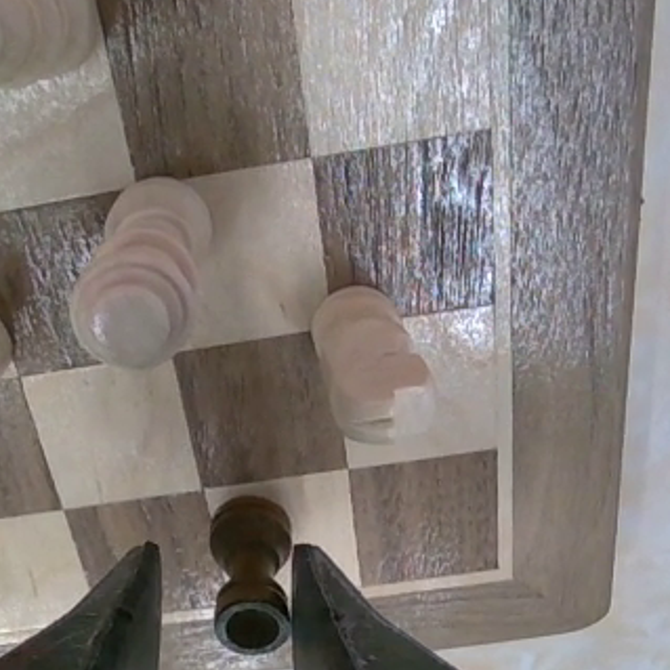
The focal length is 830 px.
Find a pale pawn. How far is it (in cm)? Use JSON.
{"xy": [133, 301], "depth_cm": 10.0}
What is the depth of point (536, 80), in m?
0.131
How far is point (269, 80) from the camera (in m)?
0.131
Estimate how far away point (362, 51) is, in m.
0.129
